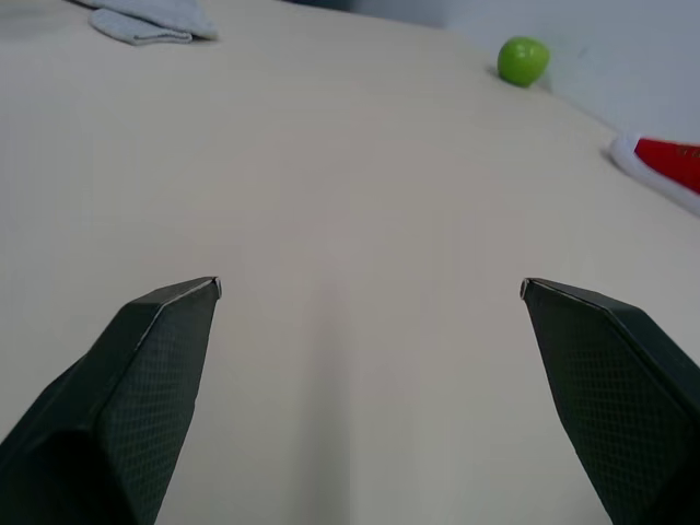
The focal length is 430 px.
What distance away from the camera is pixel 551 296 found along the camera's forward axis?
0.294 feet

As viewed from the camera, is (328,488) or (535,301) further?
(328,488)

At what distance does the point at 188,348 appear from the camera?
0.266ft

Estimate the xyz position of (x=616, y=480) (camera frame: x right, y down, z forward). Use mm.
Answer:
(41, 35, 66)

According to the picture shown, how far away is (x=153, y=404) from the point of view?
66 mm

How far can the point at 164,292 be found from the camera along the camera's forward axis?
82 mm

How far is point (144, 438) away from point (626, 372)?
73 mm

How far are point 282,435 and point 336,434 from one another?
2.0 cm

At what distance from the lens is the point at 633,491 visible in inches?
2.47

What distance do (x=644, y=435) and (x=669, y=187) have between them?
53.2 cm

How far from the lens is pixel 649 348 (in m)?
0.06

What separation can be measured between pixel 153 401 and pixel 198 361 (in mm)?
21

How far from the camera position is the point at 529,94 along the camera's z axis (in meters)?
0.67

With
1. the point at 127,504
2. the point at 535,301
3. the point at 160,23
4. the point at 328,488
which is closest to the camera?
the point at 127,504

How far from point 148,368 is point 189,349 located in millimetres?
17

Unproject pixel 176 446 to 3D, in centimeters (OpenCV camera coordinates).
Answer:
(-3.0, 3.3, 7.4)

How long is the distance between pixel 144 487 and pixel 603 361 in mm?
74

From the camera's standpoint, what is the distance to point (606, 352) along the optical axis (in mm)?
69

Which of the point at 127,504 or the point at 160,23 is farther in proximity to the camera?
the point at 160,23

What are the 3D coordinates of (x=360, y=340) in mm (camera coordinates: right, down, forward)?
(4, 37, 194)

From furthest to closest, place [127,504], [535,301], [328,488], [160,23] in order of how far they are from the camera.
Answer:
[160,23] → [328,488] → [535,301] → [127,504]

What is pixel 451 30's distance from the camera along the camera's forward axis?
0.86 metres
